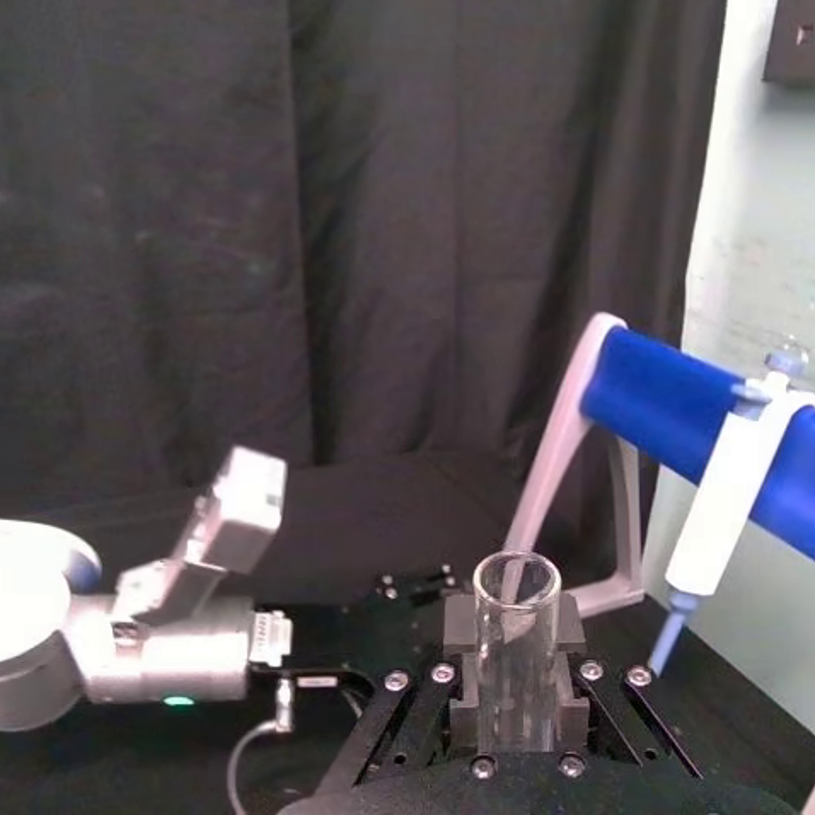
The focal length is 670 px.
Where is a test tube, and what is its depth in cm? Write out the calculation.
Position in the image: (519, 585)
Edges: (478, 653), (554, 653)
Size in pixels = 554 - 478 = 76 px
True size ≈ 1.6 cm
Depth = focal length · true size / size in pixels = 670 · 1.6 / 76 = 14.1 cm
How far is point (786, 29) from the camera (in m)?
0.695
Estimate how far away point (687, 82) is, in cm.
75.3
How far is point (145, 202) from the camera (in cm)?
63.0
